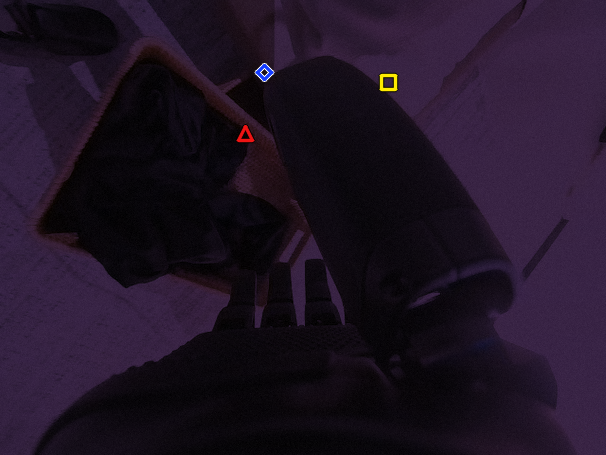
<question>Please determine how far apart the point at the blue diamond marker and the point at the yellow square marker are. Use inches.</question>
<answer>9.6 inches</answer>
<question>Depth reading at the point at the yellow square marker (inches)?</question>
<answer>19.1 inches</answer>
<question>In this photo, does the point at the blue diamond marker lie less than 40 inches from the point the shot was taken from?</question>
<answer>yes</answer>
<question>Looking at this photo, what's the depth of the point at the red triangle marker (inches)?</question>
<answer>23.8 inches</answer>
